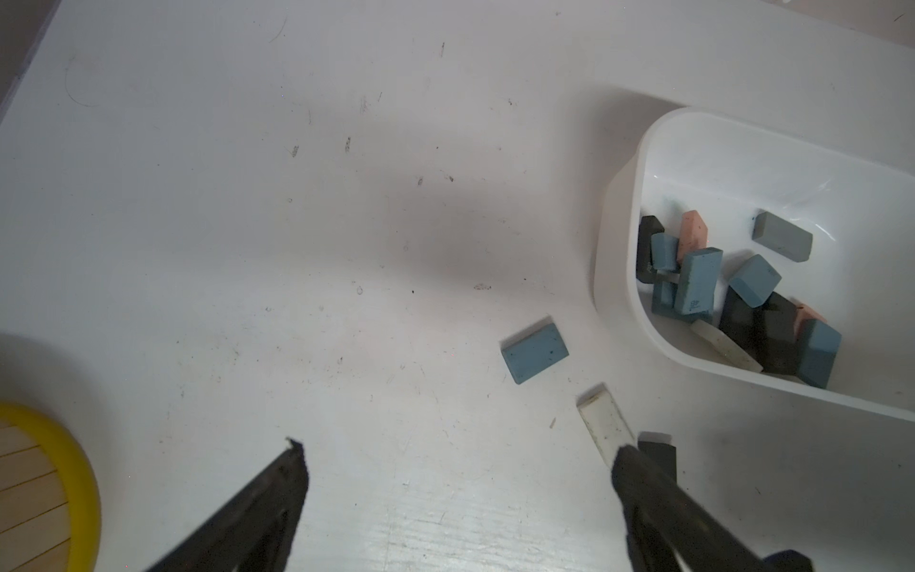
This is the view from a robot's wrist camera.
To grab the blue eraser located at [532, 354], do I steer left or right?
For the blue eraser located at [532, 354], it's right.
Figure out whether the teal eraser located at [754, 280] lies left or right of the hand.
Hmm, right.
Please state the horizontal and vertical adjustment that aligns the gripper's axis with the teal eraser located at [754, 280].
In the gripper's frame, pointing the fingers straight at the teal eraser located at [754, 280] calls for a shift of 23.2 cm right and 2.5 cm down.
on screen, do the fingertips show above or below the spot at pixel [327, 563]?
The fingertips appear above the spot at pixel [327, 563] in the camera image.
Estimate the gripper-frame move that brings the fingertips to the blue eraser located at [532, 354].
It's 5.6 cm right, 6.2 cm down and 12.3 cm forward.
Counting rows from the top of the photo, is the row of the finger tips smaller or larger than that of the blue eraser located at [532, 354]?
The row number is larger for the finger tips.
